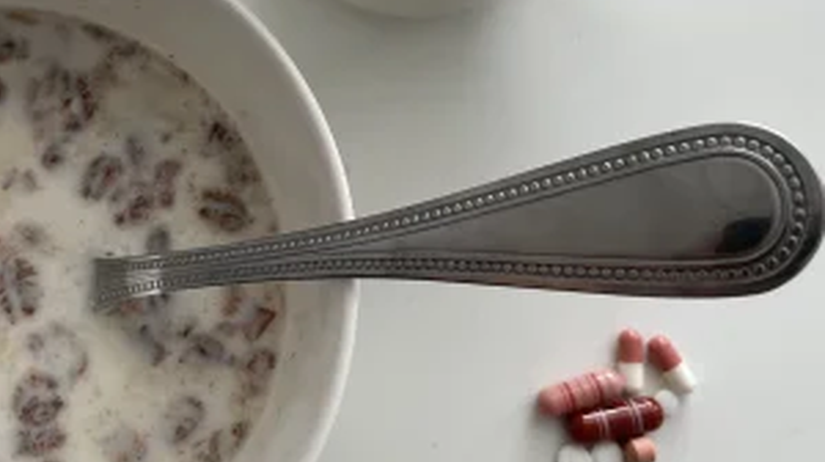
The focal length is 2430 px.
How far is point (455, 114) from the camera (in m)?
0.497
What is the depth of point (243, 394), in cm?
46.7
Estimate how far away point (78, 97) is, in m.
0.483
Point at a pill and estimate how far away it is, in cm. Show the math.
Pixel: (581, 394)
Edges: (537, 402), (620, 383)
Size in pixels = √((620 - 537)² + (402 - 383)²) = 85 px
Physical size ≈ 1.7 cm
Distance = focal length × physical size / size in pixels = 2430 × 1.7 / 85 = 48.6 cm
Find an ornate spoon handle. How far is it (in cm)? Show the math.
Pixel: (556, 229)
Edges: (94, 279), (820, 202)
Size in pixels = √((820 - 94)² + (279 - 202)²) = 730 px
Physical size ≈ 11.8 cm
Distance = focal length × physical size / size in pixels = 2430 × 11.8 / 730 = 39.3 cm
